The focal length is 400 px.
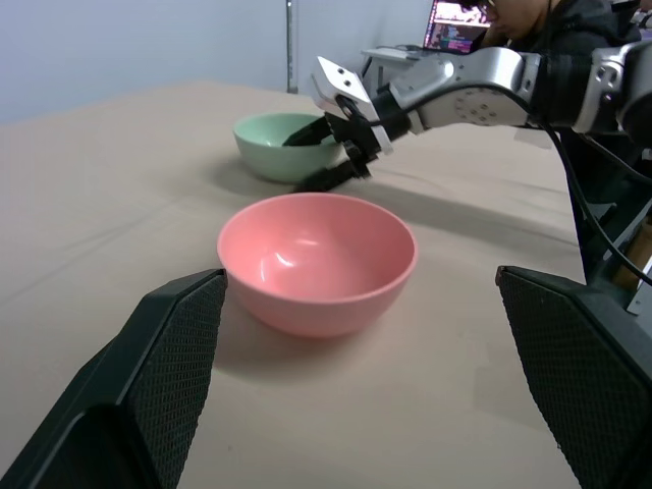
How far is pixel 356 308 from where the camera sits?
0.737 feet

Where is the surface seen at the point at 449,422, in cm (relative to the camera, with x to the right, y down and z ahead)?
(6.6, 9.5, 21.6)

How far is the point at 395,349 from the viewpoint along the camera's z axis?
257mm

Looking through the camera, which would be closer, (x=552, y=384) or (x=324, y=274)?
(x=552, y=384)

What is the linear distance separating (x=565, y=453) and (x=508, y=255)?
1.007 feet

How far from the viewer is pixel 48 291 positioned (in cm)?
29.3

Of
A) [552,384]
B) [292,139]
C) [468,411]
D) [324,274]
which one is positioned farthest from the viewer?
[292,139]

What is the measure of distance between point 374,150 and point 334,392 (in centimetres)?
24.3

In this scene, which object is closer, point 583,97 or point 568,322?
point 568,322

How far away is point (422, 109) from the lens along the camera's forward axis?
38.1cm

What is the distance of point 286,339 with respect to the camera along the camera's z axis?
0.851 ft

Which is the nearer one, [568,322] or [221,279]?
[568,322]

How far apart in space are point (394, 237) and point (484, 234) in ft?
0.447

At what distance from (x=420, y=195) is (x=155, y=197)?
28.5 centimetres

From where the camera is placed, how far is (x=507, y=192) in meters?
0.471

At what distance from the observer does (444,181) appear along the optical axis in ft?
1.580

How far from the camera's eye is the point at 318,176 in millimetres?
438

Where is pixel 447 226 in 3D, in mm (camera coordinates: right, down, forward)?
(117, -19, 391)

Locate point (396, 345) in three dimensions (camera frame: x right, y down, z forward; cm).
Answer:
(4.5, 6.4, 26.0)

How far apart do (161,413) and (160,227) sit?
33.4cm

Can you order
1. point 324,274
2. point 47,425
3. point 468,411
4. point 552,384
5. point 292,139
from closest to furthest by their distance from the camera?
point 47,425
point 552,384
point 468,411
point 324,274
point 292,139

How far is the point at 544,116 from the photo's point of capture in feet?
1.164

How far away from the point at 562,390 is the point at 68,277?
33.6cm
